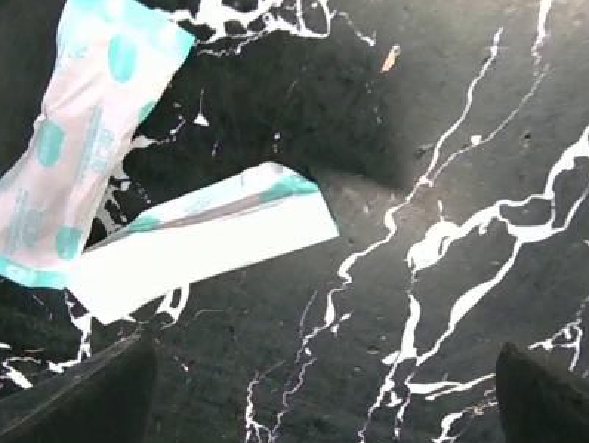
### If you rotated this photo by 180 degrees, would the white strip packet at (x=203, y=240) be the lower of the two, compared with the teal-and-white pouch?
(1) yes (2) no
2

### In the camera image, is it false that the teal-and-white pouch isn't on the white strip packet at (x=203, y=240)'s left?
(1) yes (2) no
1

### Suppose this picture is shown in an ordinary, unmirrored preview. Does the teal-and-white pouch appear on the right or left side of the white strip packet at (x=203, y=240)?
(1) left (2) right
1

